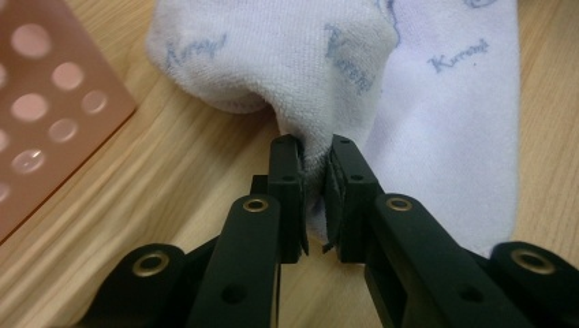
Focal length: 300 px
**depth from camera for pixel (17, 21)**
The depth of pixel (17, 21) is 79 millimetres.

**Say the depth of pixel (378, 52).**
From the lens, pixel (378, 52) is about 105 millimetres away.

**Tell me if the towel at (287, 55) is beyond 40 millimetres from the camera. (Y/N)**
Y

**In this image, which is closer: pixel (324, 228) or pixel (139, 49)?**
Weighing pixel (324, 228) against pixel (139, 49) for camera distance, the nearer is pixel (324, 228).

